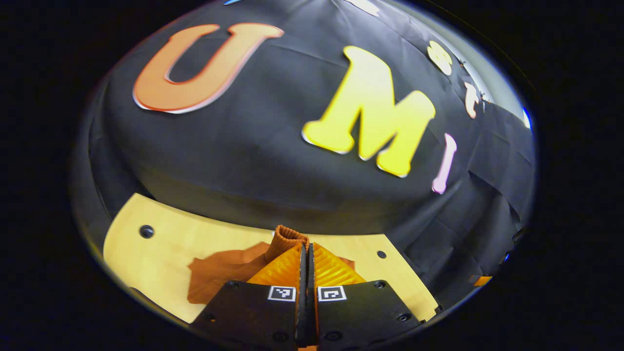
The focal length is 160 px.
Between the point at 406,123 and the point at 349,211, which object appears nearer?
the point at 406,123

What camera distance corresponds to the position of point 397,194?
1.509ft

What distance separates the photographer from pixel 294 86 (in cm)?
23.8

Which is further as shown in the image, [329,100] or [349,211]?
[349,211]

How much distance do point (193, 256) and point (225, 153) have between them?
0.290 metres

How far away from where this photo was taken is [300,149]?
30.3 cm

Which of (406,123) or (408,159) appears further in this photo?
(408,159)

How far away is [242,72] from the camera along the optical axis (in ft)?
0.651

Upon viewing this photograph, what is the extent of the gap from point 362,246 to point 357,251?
0.138 ft

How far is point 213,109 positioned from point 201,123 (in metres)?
0.038

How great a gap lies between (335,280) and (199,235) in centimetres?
40.8

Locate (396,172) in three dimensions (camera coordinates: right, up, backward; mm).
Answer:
(251, 21, -404)

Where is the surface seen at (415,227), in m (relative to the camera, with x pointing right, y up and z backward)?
(0.569, -0.299, -0.669)

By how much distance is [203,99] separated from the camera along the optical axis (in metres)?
0.201

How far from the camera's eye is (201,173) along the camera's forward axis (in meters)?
0.277

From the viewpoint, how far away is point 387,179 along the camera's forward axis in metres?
0.412

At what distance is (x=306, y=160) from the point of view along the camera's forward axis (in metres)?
0.319

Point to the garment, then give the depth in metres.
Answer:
(219, 273), 0.241 metres
